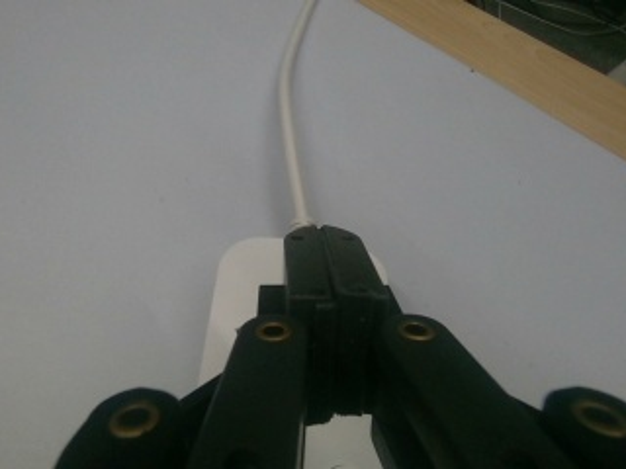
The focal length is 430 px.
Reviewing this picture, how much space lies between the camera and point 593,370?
0.192m

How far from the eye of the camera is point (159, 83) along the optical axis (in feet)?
0.815

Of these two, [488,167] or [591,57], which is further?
[591,57]

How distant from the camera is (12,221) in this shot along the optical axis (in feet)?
0.632

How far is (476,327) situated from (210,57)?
0.711 ft

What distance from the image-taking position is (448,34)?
29.8 centimetres

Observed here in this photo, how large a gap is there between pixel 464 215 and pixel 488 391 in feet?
0.573

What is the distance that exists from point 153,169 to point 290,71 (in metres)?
0.107

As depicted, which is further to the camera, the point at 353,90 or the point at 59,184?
the point at 353,90

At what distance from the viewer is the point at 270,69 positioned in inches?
10.34

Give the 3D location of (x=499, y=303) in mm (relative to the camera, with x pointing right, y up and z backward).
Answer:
(85, -32, -203)

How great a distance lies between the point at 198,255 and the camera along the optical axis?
0.639 ft

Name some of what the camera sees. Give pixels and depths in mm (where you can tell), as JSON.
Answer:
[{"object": "power strip", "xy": [243, 284], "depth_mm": 157}, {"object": "white cord", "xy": [288, 135]}]

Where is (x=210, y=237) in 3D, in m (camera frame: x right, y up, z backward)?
(-0.049, -0.001, -0.200)

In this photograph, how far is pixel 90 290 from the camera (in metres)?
0.180

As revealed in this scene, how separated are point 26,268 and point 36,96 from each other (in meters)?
0.115

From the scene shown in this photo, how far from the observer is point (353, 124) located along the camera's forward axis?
0.810 ft

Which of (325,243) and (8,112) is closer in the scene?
(325,243)
